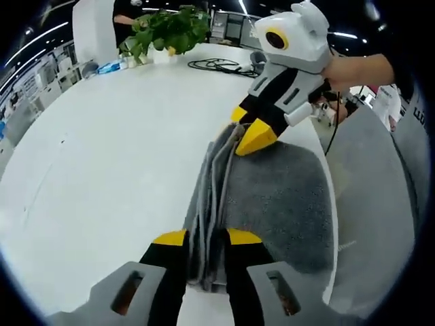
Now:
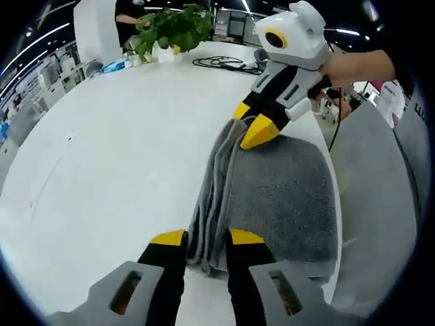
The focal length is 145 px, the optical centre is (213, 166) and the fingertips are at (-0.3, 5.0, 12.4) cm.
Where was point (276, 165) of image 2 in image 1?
[273, 172]
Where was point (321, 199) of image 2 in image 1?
[318, 208]
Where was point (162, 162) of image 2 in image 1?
[156, 166]
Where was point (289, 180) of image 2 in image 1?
[285, 187]
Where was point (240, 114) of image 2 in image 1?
[238, 118]
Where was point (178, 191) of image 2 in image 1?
[172, 195]
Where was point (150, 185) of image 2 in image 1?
[144, 189]
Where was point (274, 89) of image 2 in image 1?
[272, 93]
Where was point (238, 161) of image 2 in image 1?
[234, 168]
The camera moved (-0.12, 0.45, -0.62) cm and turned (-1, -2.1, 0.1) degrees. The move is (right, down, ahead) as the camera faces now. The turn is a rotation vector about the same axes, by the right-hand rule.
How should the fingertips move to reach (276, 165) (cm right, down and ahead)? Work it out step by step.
In image 1: (273, 172)
Lens distortion: small
With the camera's turn undone = (273, 172) rotated by (1, 2.1, -0.1) degrees = (279, 169)
Parallax in y = 169 - 165 = 4 px, too small to triangulate
Depth by eye ≈ 15.7 cm
Right of the camera ≈ 7.5 cm
Down from the camera ≈ -0.1 cm
Offset = (right, down, depth) - fingertips = (7.5, -0.1, 15.7) - (-0.3, 5.0, 12.4) = (7.8, -5.1, 3.3) cm
Between the fingers? no
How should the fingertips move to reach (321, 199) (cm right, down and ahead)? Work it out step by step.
In image 1: (318, 208)
Lens distortion: too large to triangulate
Depth by eye ≈ 13.4 cm
Right of the camera ≈ 13.1 cm
Down from the camera ≈ 4.0 cm
Offset = (right, down, depth) - fingertips = (13.1, 4.0, 13.4) - (-0.3, 5.0, 12.4) = (13.4, -1.0, 1.0) cm
Between the fingers? no
